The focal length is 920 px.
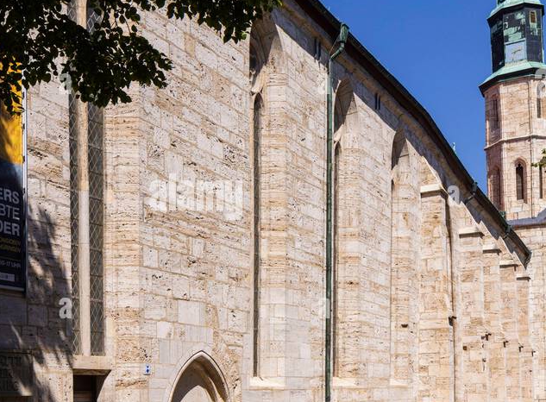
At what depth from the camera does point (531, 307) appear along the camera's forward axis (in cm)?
5974

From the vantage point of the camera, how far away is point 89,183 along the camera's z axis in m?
14.5

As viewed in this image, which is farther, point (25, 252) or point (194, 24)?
point (194, 24)

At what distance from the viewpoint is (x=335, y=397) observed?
2285 cm

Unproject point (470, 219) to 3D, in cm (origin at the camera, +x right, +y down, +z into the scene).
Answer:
(900, 87, 4291)

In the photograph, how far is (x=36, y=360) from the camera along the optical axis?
39.0ft

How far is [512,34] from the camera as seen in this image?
213 ft

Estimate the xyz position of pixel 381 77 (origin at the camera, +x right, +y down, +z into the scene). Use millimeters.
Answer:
(3198, -3661, 27771)

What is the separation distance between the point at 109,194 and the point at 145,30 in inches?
113

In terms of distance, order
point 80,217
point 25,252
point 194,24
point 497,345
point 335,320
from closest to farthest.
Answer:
point 25,252 → point 80,217 → point 194,24 → point 335,320 → point 497,345

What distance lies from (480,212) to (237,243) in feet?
99.2

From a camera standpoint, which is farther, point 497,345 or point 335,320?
point 497,345

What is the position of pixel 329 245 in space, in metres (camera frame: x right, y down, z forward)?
(1.39, 1.10, 22.83)

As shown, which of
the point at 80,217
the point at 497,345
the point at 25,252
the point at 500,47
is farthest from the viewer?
the point at 500,47

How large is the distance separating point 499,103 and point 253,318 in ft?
159

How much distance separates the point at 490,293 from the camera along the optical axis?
47.2 m

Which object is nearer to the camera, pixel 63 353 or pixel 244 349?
pixel 63 353

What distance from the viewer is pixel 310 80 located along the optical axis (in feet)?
73.8

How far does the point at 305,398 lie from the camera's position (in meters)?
20.8

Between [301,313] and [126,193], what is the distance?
7307mm

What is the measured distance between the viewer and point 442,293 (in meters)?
33.3

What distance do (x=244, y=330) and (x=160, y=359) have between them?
3239 mm

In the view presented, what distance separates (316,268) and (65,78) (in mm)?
13985
